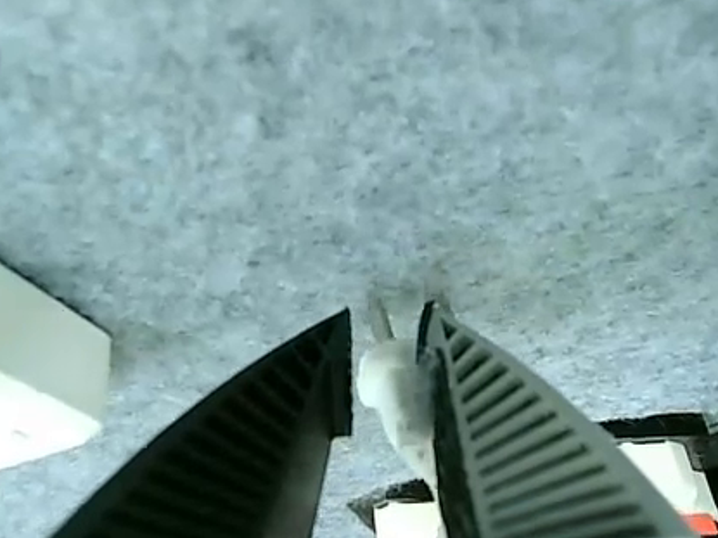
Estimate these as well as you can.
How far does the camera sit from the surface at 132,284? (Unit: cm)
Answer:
around 13.2 cm
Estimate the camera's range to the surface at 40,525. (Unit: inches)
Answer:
around 9.4 in
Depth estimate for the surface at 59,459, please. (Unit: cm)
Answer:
around 19.6 cm
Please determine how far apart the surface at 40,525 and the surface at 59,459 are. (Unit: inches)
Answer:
around 2.2 in
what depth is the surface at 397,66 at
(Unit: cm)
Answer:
around 9.5 cm
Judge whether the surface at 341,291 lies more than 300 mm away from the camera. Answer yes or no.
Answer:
no
